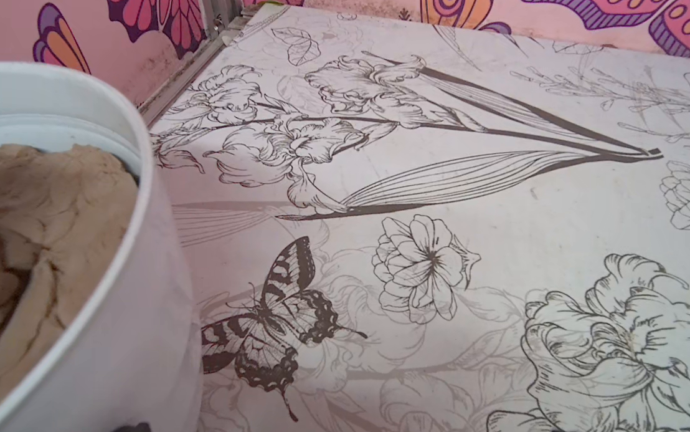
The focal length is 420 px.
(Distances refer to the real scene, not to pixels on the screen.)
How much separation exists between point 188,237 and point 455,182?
0.160 metres

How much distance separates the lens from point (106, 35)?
1.133 feet

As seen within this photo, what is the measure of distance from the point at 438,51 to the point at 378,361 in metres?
0.267

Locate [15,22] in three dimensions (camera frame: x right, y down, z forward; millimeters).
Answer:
(-212, -117, 272)

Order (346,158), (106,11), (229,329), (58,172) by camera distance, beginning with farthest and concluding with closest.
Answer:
(106,11) → (346,158) → (229,329) → (58,172)

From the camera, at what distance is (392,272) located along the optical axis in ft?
0.714

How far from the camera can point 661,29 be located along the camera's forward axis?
367 millimetres

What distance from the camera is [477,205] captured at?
0.806ft

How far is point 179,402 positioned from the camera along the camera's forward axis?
121 millimetres

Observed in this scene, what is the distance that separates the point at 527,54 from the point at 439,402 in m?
0.291

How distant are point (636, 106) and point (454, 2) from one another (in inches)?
7.57

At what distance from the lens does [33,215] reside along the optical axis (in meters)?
0.123

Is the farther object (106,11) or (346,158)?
(106,11)

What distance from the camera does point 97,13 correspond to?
333 millimetres

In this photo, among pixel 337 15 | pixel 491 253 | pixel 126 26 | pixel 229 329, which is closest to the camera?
pixel 229 329

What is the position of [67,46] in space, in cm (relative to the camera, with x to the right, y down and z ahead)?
(-20.5, -11.7, 31.3)

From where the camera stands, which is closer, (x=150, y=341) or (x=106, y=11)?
(x=150, y=341)

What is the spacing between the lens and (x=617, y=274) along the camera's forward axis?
8.35 inches

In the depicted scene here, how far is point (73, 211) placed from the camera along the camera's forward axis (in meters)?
0.123

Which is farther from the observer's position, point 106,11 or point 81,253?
point 106,11

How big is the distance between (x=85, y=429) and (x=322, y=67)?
308 millimetres

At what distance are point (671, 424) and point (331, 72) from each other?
29.3cm

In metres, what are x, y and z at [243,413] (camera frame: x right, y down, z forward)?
(-0.042, 0.077, 0.175)
